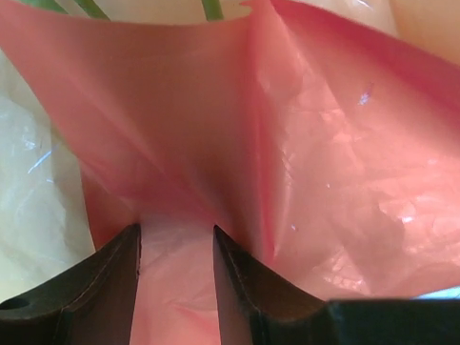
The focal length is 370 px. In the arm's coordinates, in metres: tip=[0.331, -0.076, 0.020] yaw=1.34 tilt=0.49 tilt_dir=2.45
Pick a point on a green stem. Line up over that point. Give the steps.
Green stem: pixel (86, 5)
Spot straight below the gripper: (173, 228)
Error right in the picture: about -0.026 m
Error up in the picture: about 0.082 m
Picture right, in the arm's axes = (cos(yaw), sin(yaw)) = (cos(1.34), sin(1.34)) = (0.229, 0.973)
Picture up, in the arm's axes = (-sin(yaw), cos(yaw)) = (-0.973, 0.229)
Move = error right * picture right + error up * picture up = -0.026 * (0.229, 0.973) + 0.082 * (-0.973, 0.229) = (-0.086, -0.007) m
New position = tip + move = (0.331, -0.076) + (-0.086, -0.007) = (0.245, -0.083) m
Length of the move = sqrt((-0.086)^2 + (-0.007)^2) = 0.086 m
Lined up before moving (within 0.02 m)? 0.086 >= 0.02, so no
